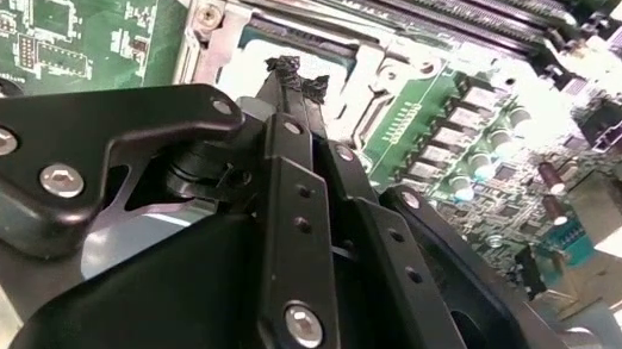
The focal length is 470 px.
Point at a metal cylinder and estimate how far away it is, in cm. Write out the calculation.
Location: (547, 172)
Edges: (542, 162), (560, 194)
Span in the image = sqrt((560 - 542)**2 + (194 - 162)**2) = 37 px
Actual span ~ 1.4 cm
Distance from the camera = focal length * actual span / span in the image = 470 * 1.4 / 37 = 17.8 cm
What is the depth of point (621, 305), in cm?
19.6
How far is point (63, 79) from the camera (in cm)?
19.9
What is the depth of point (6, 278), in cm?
6.6
